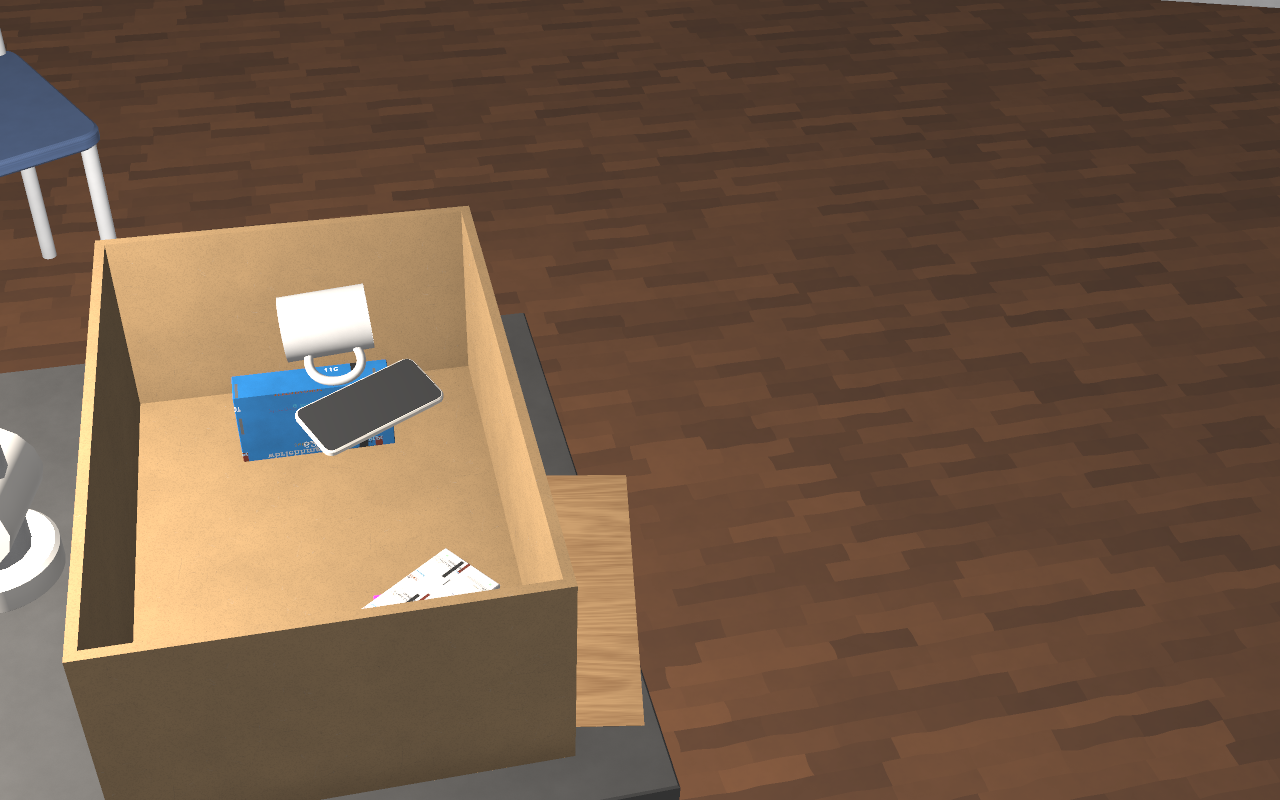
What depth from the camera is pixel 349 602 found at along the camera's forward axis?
58.35 inches

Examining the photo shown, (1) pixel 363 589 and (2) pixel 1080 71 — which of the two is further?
(2) pixel 1080 71

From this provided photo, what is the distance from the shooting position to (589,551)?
5.098ft

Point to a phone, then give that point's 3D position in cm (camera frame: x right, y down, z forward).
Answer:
[368, 406], at (-28.8, 0.7, 157.3)

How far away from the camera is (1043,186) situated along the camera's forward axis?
3.494 metres

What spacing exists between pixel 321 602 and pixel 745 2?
10.278ft

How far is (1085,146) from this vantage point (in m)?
3.653

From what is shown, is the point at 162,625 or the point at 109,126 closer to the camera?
the point at 162,625

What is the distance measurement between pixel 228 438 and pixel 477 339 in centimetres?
30.4

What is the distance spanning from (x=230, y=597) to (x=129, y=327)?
35.8 cm

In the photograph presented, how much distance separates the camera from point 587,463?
266.8 cm

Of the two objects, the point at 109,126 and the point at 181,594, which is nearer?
the point at 181,594

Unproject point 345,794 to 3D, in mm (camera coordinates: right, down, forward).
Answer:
(-259, 347, 1306)

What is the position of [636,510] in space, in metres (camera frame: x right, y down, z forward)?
(-0.006, 0.192, 2.576)

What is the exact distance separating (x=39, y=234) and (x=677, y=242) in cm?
133.6

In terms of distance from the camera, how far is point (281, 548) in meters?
1.538

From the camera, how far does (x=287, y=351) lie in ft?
5.200

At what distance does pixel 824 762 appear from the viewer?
7.124ft
